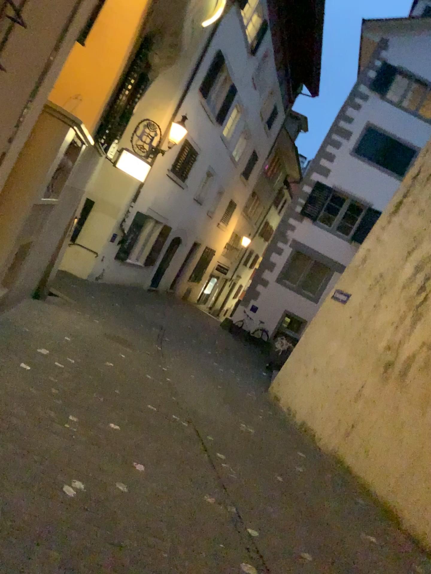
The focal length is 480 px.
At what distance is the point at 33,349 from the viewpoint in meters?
4.91

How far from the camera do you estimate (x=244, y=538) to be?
3.20 meters

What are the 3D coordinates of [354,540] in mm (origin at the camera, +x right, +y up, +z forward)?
(1187, -2208, 4078)

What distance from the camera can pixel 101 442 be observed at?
11.7 feet

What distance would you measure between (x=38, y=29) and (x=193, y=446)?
3.72 meters

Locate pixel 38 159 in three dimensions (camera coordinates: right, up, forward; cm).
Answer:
(-160, 110, 433)

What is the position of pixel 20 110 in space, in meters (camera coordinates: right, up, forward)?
(-1.04, 0.91, 2.56)

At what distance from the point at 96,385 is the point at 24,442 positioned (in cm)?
195

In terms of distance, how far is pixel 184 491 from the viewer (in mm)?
3471

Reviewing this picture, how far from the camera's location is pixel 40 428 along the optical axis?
10.6 feet

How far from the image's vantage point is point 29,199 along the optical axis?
4531 millimetres

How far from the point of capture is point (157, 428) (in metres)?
4.61

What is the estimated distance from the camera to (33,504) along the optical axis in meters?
2.32

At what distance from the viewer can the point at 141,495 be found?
3045mm
